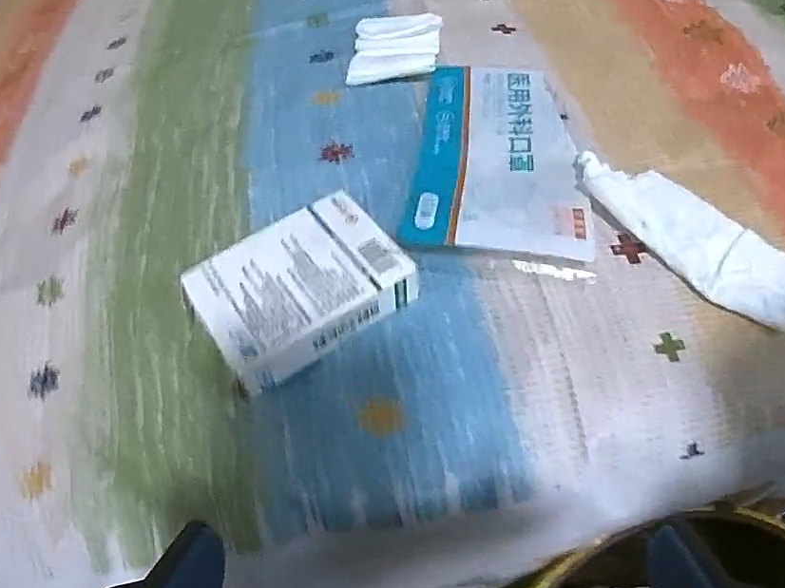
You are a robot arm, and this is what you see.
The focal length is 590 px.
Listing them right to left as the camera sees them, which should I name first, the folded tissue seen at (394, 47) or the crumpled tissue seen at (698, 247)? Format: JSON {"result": "the crumpled tissue"}
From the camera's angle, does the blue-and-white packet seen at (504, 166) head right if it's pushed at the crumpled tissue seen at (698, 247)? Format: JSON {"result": "yes"}
